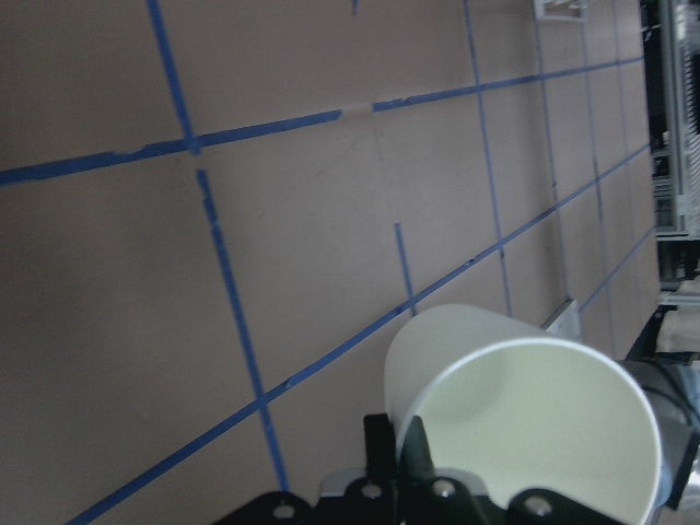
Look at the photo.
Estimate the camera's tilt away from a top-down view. 46 degrees
